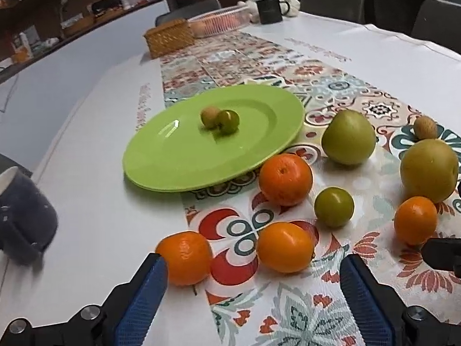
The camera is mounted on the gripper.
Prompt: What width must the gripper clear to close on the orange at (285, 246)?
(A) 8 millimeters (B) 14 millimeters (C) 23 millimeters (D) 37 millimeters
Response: D

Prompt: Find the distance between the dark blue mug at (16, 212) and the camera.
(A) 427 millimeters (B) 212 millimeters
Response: B

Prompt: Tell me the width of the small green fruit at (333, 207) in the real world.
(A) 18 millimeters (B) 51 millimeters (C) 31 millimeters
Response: C

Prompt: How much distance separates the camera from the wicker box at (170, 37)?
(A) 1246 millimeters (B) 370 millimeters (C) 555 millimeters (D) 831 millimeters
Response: D

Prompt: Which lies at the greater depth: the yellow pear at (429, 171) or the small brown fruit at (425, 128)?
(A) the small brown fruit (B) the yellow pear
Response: A

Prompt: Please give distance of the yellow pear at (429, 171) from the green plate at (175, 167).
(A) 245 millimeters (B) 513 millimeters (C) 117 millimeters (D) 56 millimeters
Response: A

